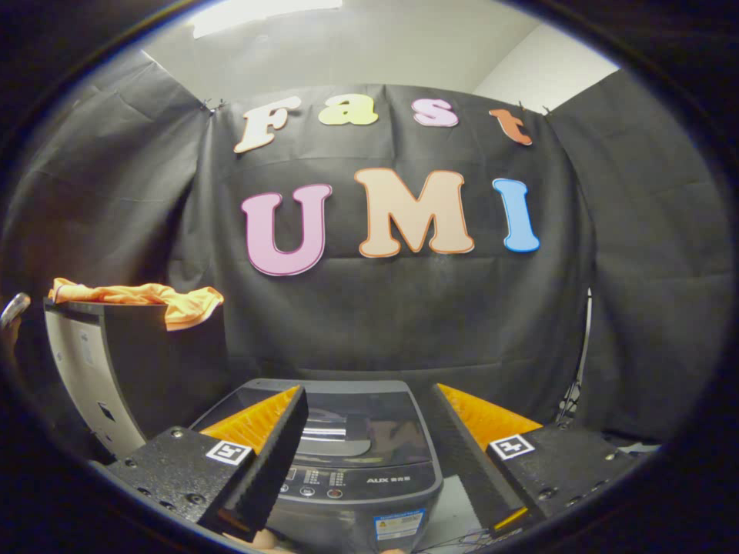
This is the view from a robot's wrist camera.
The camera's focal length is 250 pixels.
(1) Let me check the distance from the washing machine at column 355, row 446 to pixel column 576, row 350. Measure in centimeters.
Solution: About 99.7 cm
(2) Taking depth into account, what's the distance between pixel column 429, row 109 and pixel column 435, row 115? Measure in centimeters.
Solution: About 4.0 cm
(3) Is pixel column 472, row 298 or is the washing machine at column 355, row 446 the farther one from the camera?
Solution: Pixel column 472, row 298
(4) How far back from the lens is pixel column 576, row 350? Measure in centimeters.
Solution: About 74.8 cm
(5) What's the distance from my viewpoint to pixel column 349, row 313? Measure in centimeters.
Solution: About 71.7 cm
(6) Under 50 cm from the camera, pixel column 555, row 346?
Solution: No
